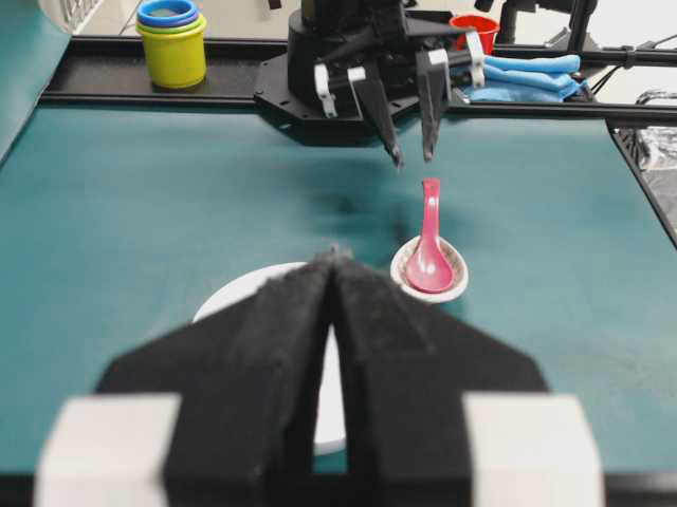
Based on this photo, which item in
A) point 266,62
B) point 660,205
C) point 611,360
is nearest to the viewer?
point 611,360

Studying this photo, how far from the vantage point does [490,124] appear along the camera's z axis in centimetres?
59.0

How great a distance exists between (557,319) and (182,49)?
405 mm

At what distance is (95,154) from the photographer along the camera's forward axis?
540mm

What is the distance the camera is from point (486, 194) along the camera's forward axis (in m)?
0.50

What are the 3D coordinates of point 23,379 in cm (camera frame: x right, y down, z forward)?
(-15.7, 6.8, 34.7)

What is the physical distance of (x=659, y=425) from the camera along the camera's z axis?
32.7 cm

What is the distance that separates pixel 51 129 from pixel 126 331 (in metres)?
0.28

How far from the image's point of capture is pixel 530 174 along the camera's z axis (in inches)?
20.51

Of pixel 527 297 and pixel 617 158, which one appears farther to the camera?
pixel 617 158

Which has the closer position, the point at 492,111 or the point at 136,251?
the point at 136,251

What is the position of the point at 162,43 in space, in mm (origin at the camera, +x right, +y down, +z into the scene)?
(-145, -181, 594)

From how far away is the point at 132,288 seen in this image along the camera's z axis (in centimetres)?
40.6

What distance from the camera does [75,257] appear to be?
16.98 inches

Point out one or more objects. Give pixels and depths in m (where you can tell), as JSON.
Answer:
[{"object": "red cup", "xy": [476, 24]}, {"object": "blue cloth", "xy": [528, 78], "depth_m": 0.588}]

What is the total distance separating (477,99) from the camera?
1.997 ft

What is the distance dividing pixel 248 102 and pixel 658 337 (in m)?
0.39

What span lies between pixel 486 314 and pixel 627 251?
4.81 inches
